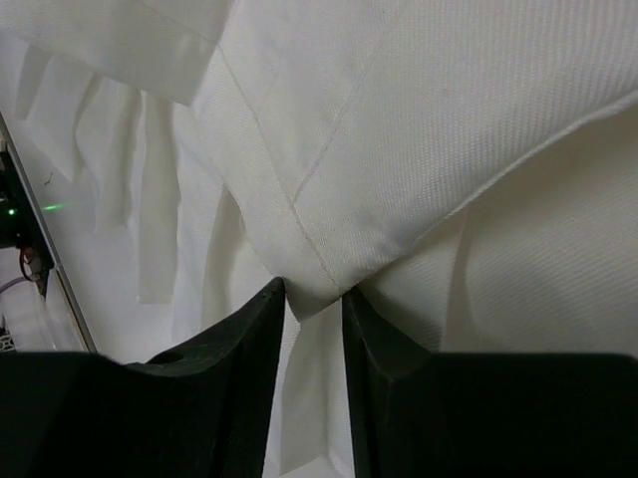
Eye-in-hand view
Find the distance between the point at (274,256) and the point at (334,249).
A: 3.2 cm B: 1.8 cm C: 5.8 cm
A: 3.2 cm
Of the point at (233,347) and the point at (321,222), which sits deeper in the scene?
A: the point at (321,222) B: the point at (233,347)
A: the point at (321,222)
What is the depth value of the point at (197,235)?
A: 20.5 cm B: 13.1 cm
A: 20.5 cm
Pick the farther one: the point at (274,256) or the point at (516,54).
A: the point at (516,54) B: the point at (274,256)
B: the point at (274,256)
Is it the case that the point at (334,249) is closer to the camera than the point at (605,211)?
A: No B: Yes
A: No
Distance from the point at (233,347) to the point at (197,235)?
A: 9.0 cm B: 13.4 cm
B: 13.4 cm
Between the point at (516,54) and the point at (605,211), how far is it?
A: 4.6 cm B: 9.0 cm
A: 4.6 cm
